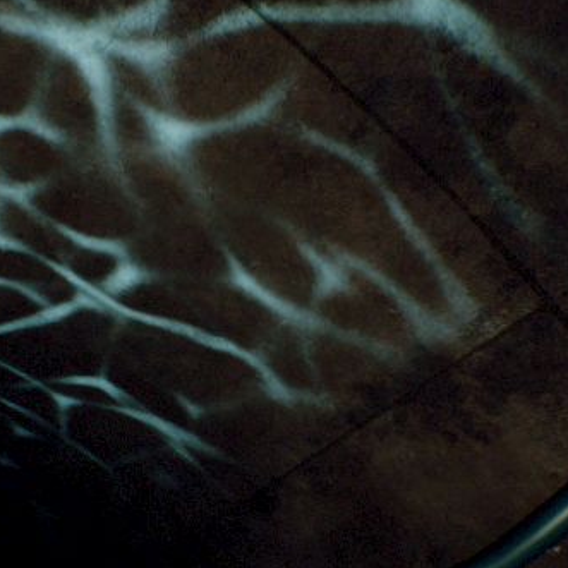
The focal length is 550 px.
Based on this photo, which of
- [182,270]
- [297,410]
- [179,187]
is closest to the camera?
[179,187]

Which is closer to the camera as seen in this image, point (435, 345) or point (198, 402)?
point (435, 345)

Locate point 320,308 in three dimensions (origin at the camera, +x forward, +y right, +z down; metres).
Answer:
(2.62, 0.16, 0.13)

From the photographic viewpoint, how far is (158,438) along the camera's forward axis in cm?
323

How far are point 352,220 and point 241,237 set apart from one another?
491mm

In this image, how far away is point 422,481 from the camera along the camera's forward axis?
8.48 ft

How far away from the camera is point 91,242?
8.32 ft

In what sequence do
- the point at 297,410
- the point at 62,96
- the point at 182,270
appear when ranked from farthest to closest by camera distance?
the point at 297,410
the point at 182,270
the point at 62,96

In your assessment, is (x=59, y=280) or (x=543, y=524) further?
(x=59, y=280)

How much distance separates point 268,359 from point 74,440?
1557mm

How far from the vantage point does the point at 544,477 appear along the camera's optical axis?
2313 millimetres

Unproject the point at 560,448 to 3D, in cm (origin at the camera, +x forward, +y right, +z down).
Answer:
(228, 112, 68)

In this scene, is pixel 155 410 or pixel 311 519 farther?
pixel 155 410

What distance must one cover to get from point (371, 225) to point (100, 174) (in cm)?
115

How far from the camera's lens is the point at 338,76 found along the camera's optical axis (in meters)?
2.17

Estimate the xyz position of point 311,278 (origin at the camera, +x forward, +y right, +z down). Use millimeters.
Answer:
(2569, 115, -8)

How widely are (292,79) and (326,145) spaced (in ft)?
0.89

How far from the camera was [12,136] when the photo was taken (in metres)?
2.15

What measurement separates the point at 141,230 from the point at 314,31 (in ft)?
3.47

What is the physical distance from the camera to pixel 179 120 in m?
2.23

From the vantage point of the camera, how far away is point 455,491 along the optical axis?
2509 mm

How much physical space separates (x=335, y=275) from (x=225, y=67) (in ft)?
3.11

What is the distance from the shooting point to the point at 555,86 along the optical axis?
2.09 m
